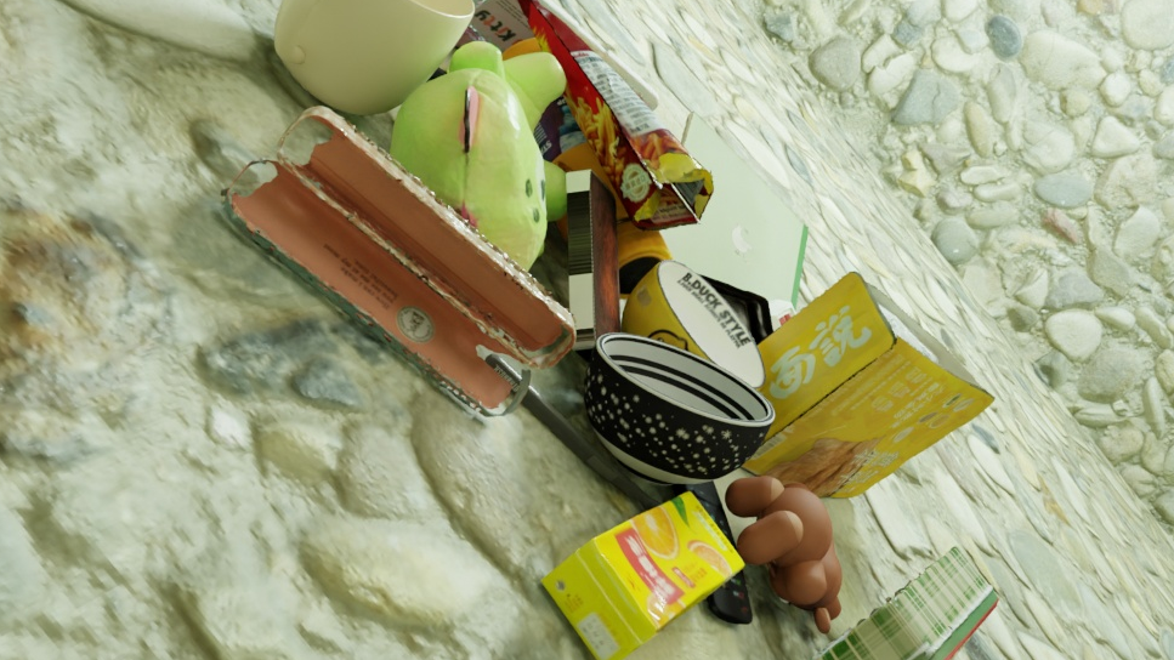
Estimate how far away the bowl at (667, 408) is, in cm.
69.7
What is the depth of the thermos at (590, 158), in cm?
88.0
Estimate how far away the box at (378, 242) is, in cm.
57.8
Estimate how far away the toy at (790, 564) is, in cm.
75.3
